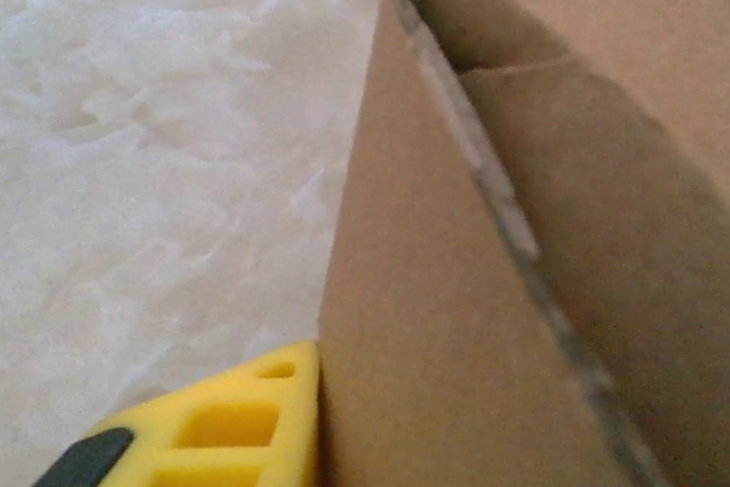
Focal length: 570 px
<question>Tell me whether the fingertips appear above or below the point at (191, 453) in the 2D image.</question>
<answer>Above.</answer>
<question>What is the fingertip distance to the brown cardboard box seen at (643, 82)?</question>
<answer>~0.071 m.</answer>
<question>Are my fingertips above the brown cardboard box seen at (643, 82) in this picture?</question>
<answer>No.</answer>
